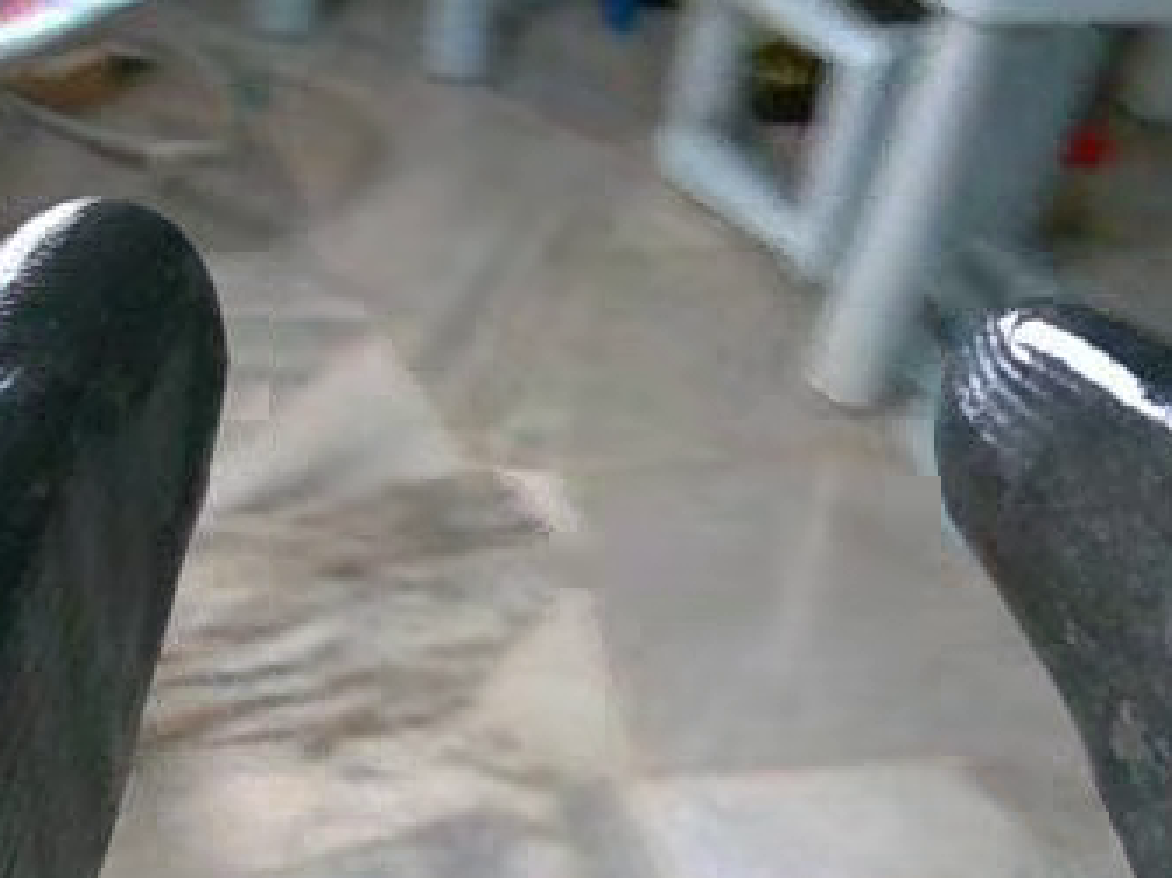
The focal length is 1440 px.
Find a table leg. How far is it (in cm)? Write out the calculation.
Location: (949, 113)
Edges: (869, 191), (951, 224)
Apparent size = sqrt((951 - 869)^2 + (224 - 191)^2) = 88 px
True size ≈ 7.5 cm
Distance = focal length * true size / apparent size = 1440 * 7.5 / 88 = 122.7 cm
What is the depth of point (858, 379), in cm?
131.7
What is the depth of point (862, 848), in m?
0.991
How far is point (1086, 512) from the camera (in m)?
0.086
